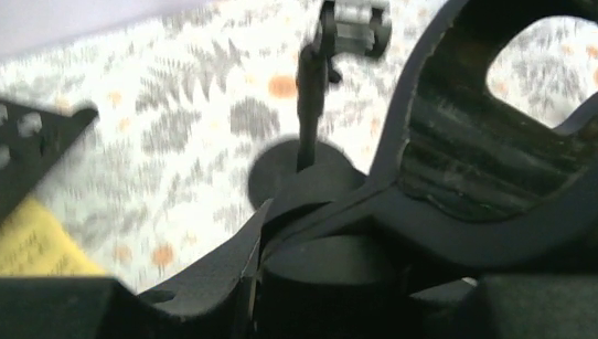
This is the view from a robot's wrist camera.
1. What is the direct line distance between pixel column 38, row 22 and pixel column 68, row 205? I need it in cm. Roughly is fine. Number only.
24
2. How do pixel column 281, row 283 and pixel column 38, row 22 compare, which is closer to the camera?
pixel column 281, row 283
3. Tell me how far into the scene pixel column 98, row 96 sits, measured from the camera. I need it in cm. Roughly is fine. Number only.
55
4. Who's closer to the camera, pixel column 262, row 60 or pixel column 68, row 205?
pixel column 68, row 205
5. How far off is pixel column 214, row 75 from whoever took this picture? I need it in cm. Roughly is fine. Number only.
57
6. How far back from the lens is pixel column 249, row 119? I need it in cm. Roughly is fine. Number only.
54
